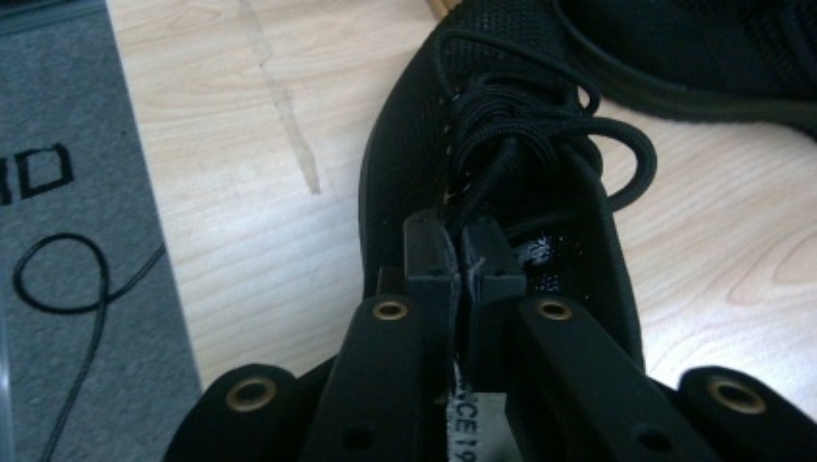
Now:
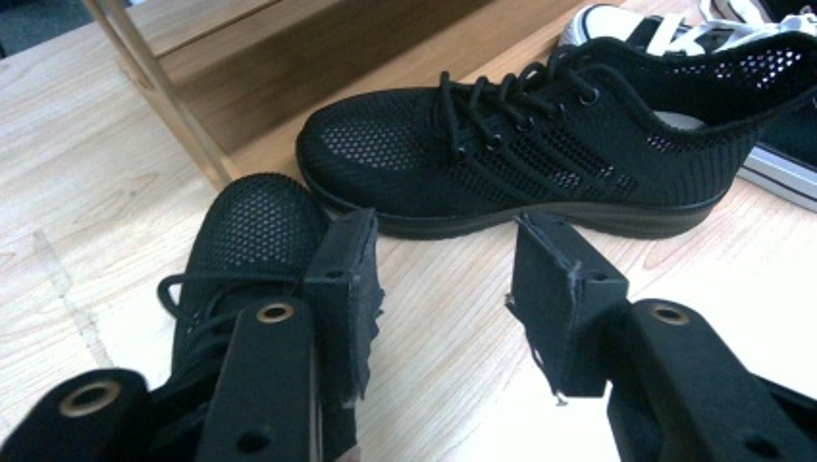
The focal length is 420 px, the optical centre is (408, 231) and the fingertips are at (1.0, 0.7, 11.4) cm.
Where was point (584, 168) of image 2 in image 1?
out of view
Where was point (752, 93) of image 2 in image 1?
out of view
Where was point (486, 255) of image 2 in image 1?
[714, 150]
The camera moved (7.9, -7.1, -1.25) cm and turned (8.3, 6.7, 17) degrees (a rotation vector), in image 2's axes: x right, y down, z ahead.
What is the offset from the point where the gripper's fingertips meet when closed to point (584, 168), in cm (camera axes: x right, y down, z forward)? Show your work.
Same point in image 1: out of view, so can't triangulate
Estimated depth ≈ 22.4 cm
Right of the camera = (x - centre x) × depth / focal length = (584 - 408) × 22.4 / 420 = 9.4 cm
Down from the camera = (y - centre y) × depth / focal length = (168 - 231) × 22.4 / 420 = -3.4 cm
Offset = (right, down, depth) - fingertips = (9.4, -3.4, 22.4) - (1.0, 0.7, 11.4) = (8.4, -4.1, 11.0) cm
Would the fingertips close on that exact spot? no
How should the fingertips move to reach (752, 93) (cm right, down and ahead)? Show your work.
Same point in image 1: out of view, so can't triangulate
Estimated depth ≈ 21.3 cm
Right of the camera ≈ 17.7 cm
Down from the camera ≈ -7.1 cm
Offset = (right, down, depth) - fingertips = (17.7, -7.1, 21.3) - (1.0, 0.7, 11.4) = (16.7, -7.8, 9.9) cm
Would the fingertips close on that exact spot? no
